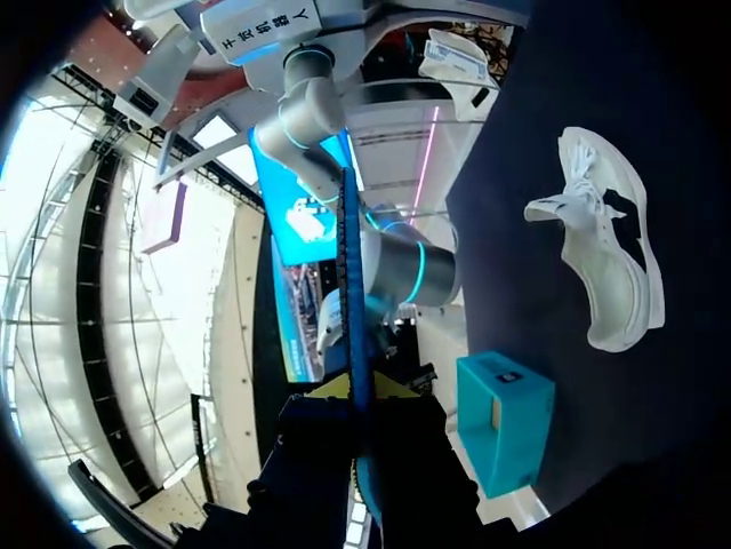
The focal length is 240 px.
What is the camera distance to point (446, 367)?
4.74m

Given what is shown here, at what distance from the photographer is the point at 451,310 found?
4.28 metres

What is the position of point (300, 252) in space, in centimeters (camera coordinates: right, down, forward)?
(-44.5, -20.2, 168.2)

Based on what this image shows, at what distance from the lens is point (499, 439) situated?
34.6 centimetres

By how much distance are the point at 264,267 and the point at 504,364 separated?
660.4cm

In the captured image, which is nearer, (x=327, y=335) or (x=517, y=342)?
(x=327, y=335)

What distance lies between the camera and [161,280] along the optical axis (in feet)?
11.32

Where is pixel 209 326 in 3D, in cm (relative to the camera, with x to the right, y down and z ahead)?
(-343.7, 103.0, 455.8)

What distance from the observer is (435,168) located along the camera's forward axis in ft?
11.77

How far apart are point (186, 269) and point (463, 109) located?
5280 mm

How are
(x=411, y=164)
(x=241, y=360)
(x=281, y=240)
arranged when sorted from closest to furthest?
(x=281, y=240) → (x=411, y=164) → (x=241, y=360)

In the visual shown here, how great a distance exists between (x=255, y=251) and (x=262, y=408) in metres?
4.20

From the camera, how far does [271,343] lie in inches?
242.02

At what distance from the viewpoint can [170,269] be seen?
3.67 m

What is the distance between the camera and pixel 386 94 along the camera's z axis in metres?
1.49

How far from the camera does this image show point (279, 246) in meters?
1.66

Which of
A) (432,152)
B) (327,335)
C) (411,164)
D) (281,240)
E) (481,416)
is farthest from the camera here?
(411,164)

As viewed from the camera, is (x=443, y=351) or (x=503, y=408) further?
(x=443, y=351)

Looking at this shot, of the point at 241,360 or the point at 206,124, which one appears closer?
the point at 206,124

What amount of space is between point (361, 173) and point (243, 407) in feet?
19.37

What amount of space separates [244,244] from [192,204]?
197.9 centimetres

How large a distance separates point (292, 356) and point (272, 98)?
6.07m

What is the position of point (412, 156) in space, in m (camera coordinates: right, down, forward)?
(0.884, -2.213, 3.844)
